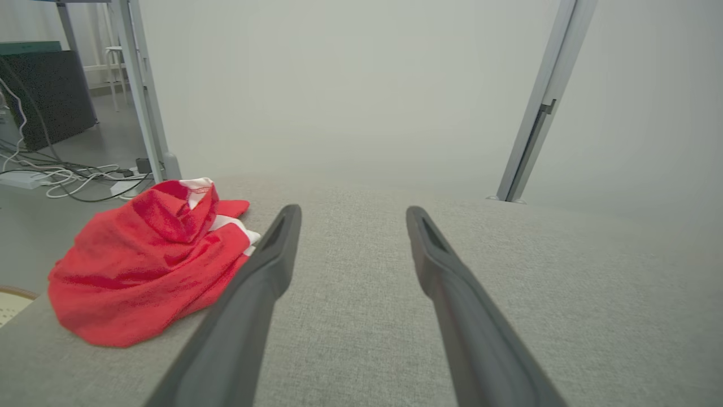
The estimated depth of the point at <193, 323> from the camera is 0.214 metres.
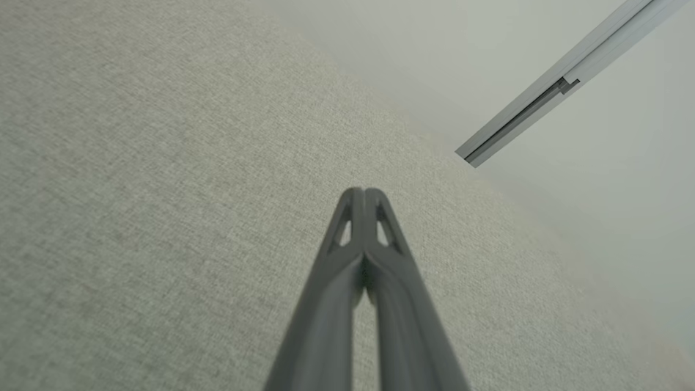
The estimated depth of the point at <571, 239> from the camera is 0.816 metres.
